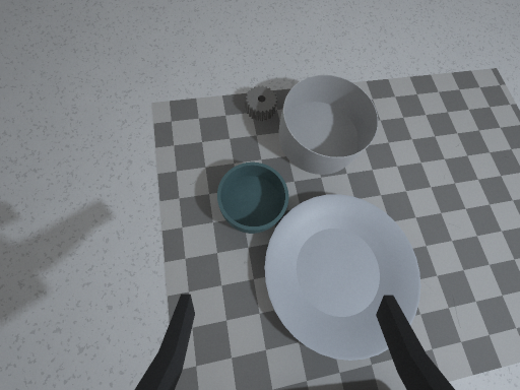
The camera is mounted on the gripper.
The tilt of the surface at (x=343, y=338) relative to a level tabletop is 27 degrees.
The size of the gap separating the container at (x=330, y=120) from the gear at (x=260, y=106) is 1.3 cm.
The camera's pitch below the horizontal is 71 degrees.
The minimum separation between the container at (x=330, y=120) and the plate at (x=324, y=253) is 3.2 cm.
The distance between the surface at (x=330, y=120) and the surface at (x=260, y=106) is 9.9 cm.
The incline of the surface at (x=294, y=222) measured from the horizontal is 27 degrees.
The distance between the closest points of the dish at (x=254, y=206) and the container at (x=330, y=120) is 3.4 cm.
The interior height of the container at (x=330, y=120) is 4.8 cm.
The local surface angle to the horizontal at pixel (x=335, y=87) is 89 degrees.
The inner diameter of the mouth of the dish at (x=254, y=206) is 7.2 cm.
